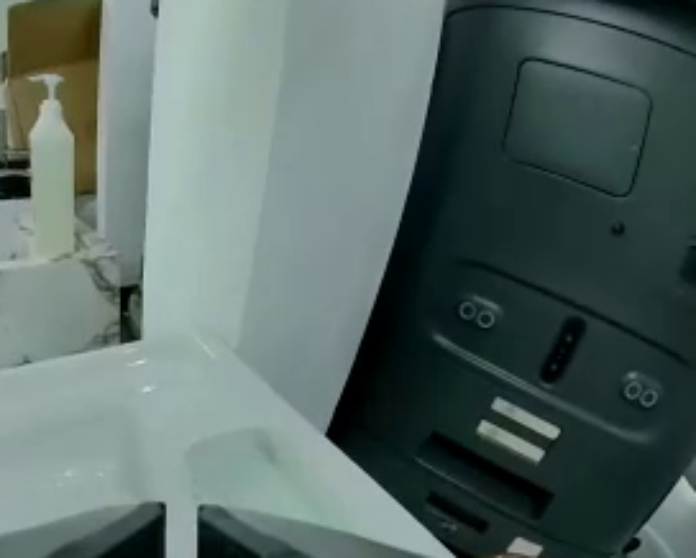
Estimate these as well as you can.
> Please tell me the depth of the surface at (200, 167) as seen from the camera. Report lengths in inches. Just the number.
14.0
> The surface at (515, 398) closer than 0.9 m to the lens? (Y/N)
Y.
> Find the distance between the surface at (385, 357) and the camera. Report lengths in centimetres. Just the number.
60.7
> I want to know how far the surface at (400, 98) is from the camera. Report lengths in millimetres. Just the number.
421
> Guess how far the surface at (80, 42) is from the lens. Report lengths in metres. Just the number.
0.951
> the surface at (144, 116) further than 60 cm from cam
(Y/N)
Y.
